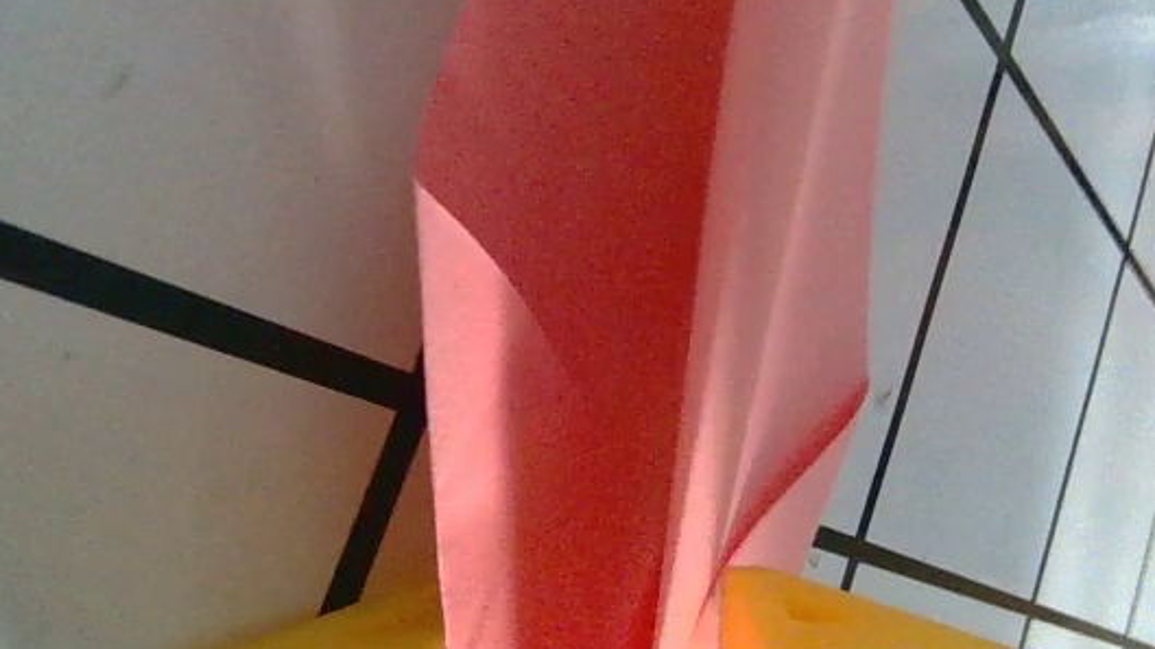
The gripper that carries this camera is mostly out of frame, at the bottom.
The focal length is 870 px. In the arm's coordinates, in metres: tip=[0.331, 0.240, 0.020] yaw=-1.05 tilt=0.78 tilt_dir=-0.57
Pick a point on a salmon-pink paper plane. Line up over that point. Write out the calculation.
Salmon-pink paper plane: pixel (621, 313)
Going straight down, the gripper lands at: (585, 613)
Gap right in the image: about 0.009 m
Gap up in the image: about 0.032 m
Image right, in the arm's axes = (cos(yaw), sin(yaw)) = (cos(-1.05), sin(-1.05)) = (0.498, -0.867)
Image up, in the arm's axes = (-sin(yaw), cos(yaw)) = (0.867, 0.498)
Move = gap right * image right + gap up * image up = 0.009 * (0.498, -0.867) + 0.032 * (0.867, 0.498) = (0.032, 0.008) m
New position = tip + move = (0.331, 0.240) + (0.032, 0.008) = (0.363, 0.248) m
Distance to move = sqrt(0.032^2 + 0.008^2) = 0.033 m
Lined up to begin with (within 0.02 m)? 0.033 >= 0.02, so no
